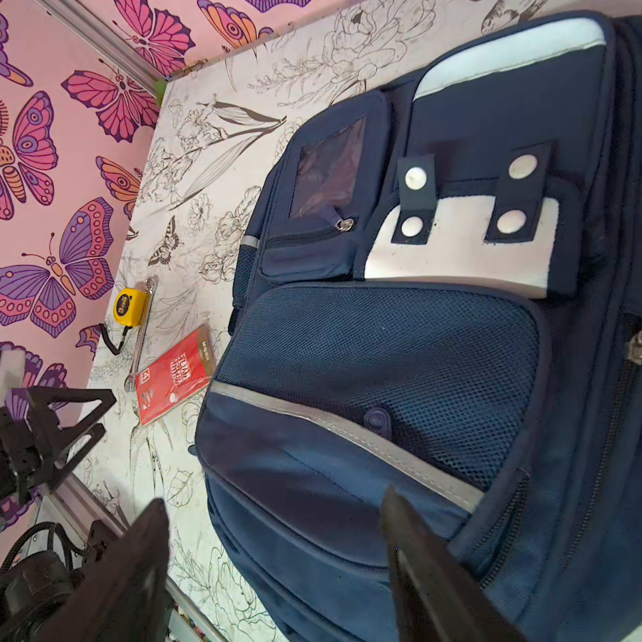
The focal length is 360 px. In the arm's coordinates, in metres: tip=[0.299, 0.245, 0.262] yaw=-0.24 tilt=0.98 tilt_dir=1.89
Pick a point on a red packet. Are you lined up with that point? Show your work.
Red packet: at (178, 375)
Where the gripper would land if lowered vertically: (420, 476)
Error right in the picture ≈ -0.347 m
Error up in the picture ≈ 0.095 m
Picture right, in the arm's axes = (cos(yaw), sin(yaw)) = (cos(-0.24), sin(-0.24)) = (0.971, -0.238)
Picture up, in the arm's axes = (-sin(yaw), cos(yaw)) = (0.238, 0.971)
Move = error right × picture right + error up × picture up = -0.347 × (0.971, -0.238) + 0.095 × (0.238, 0.971) = (-0.314, 0.175) m
New position = tip + move = (0.299, 0.245) + (-0.314, 0.175) = (-0.015, 0.420) m
Distance to move = √((-0.314)² + 0.175²) = 0.359 m
Lined up (within 0.02 m)? 0.359 ≥ 0.02, so no
